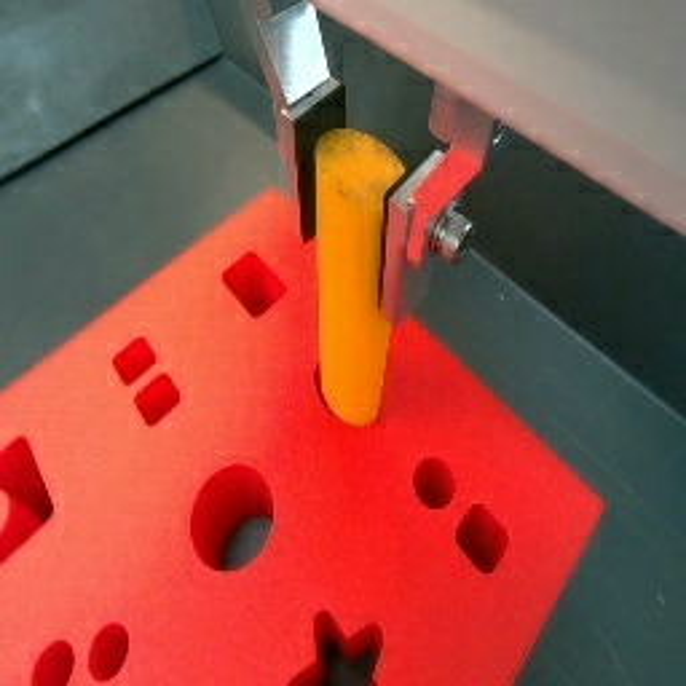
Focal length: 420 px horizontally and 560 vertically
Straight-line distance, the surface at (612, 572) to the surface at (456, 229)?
0.185 m
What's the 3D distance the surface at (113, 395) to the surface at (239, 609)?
0.104 m
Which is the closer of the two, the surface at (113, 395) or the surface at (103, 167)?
the surface at (113, 395)
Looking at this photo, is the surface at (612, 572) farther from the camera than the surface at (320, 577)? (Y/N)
Y
